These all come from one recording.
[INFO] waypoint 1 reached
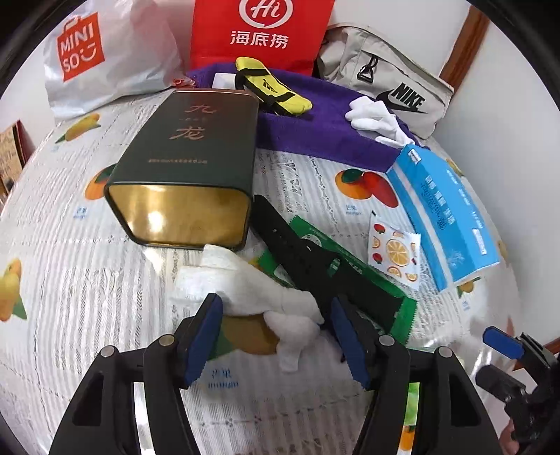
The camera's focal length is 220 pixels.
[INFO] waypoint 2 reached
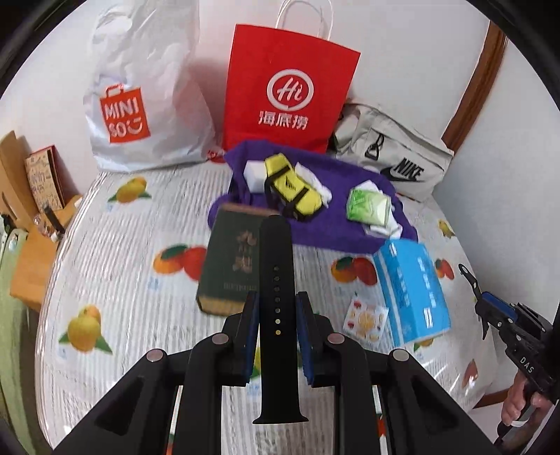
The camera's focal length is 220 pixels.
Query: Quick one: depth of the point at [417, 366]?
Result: 56 millimeters
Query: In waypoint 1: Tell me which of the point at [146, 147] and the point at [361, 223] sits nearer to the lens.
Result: the point at [146, 147]
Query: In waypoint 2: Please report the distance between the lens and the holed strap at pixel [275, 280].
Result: 123 millimeters
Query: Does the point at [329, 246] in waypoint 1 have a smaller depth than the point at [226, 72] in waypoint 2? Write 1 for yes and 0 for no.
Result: 1
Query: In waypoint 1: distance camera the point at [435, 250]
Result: 170 millimeters
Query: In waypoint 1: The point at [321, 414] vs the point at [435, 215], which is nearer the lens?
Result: the point at [321, 414]
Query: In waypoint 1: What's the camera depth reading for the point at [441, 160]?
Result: 190 millimeters
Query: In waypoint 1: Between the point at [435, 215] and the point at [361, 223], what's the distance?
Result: 80 millimeters
